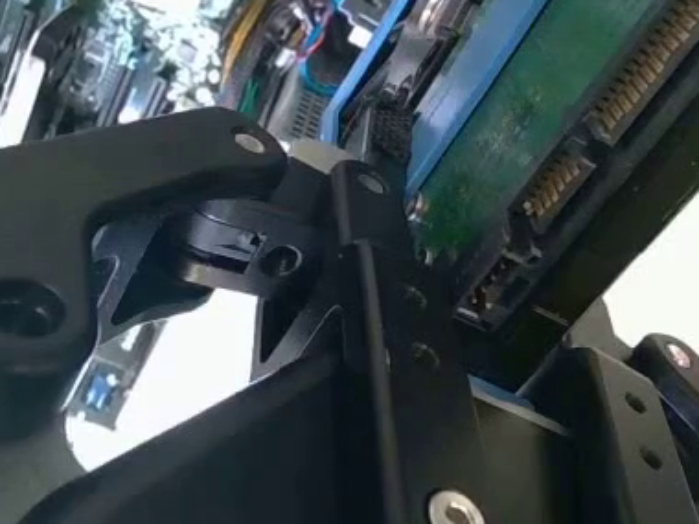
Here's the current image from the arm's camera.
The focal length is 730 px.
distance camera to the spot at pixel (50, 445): 7 cm
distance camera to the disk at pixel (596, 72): 10 cm
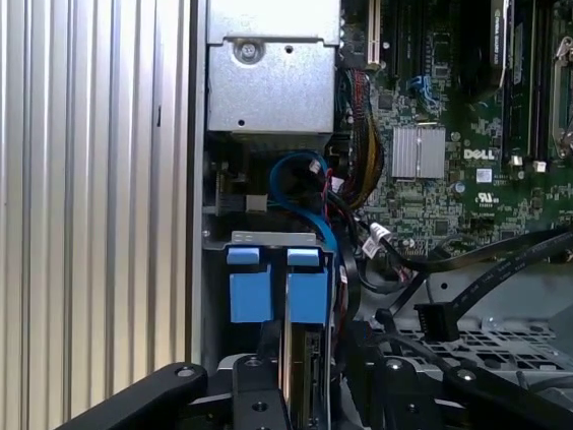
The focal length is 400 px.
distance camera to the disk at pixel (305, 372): 22 cm
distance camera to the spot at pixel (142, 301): 37 cm
